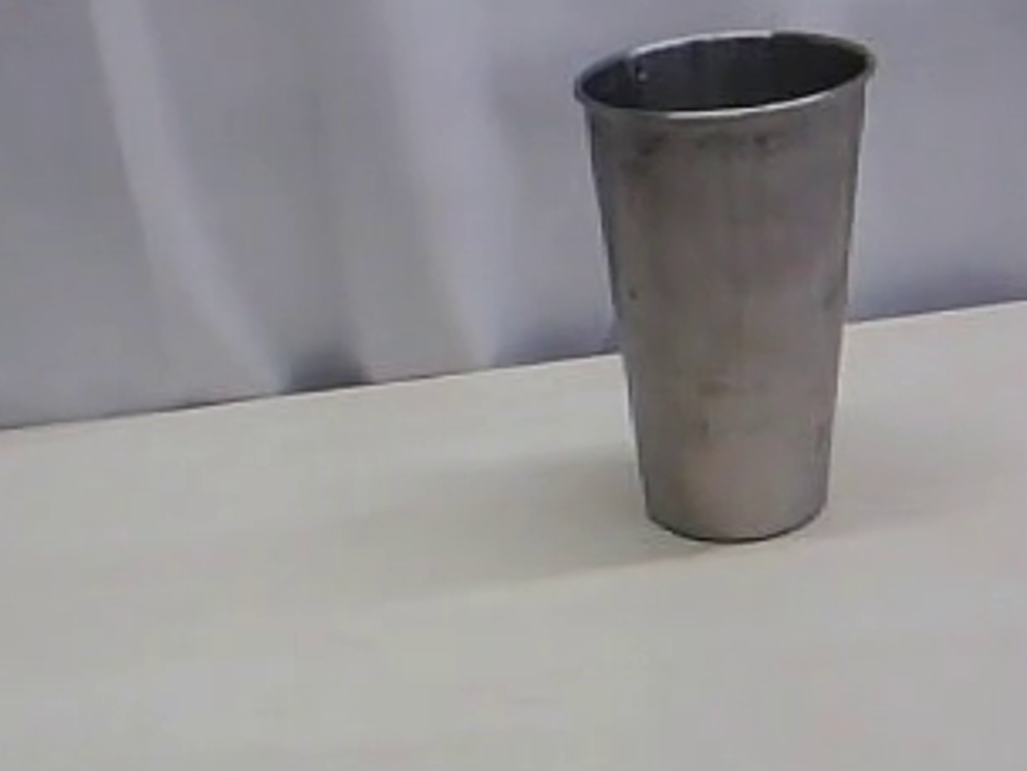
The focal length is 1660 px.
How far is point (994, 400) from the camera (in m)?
0.612
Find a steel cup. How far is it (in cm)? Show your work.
Position in the image: (724, 278)
Opposite edges: (676, 531), (728, 36)
Size in pixels = √((728 − 676)² + (531 − 36)²) = 498 px
True size ≈ 15.7 cm
Distance = focal length × true size / size in pixels = 1660 × 15.7 / 498 = 52.3 cm
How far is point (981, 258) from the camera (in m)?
0.687
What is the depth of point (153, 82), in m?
0.629
